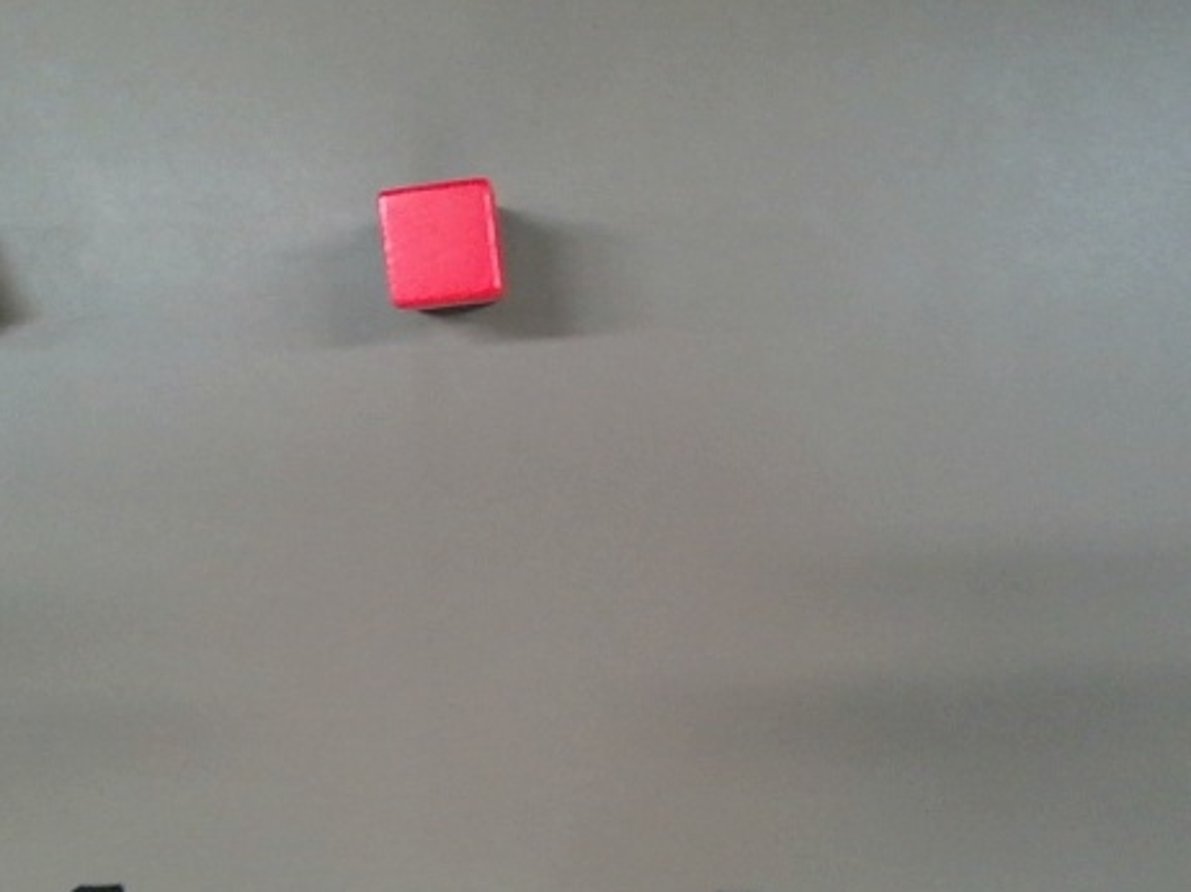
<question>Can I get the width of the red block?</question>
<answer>5.5 cm.</answer>
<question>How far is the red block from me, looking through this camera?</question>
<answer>45.0 cm.</answer>
